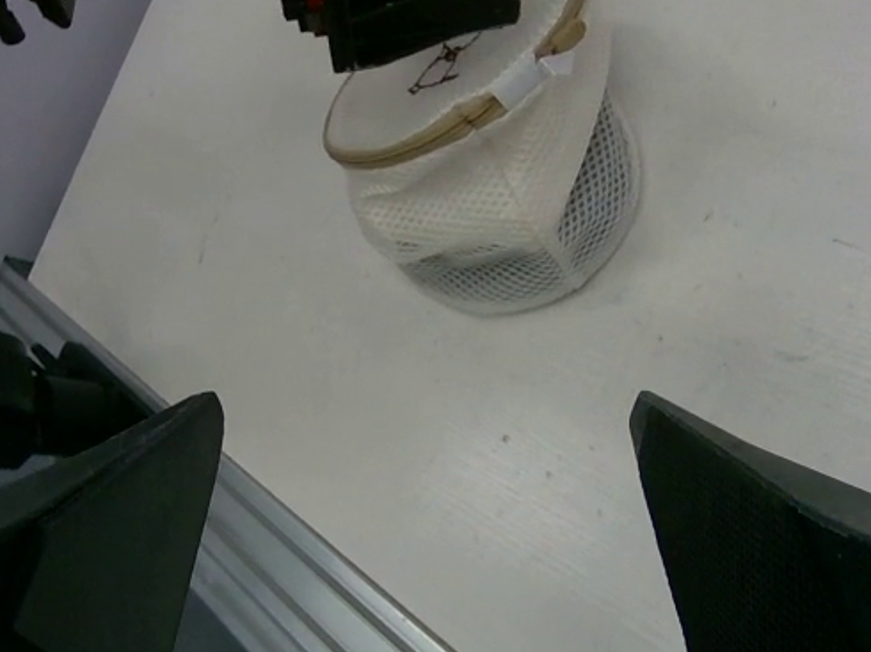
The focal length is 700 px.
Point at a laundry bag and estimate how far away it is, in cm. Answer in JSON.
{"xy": [495, 198], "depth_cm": 32.8}
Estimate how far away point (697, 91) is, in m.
0.375
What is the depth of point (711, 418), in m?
0.333
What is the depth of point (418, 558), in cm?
40.3
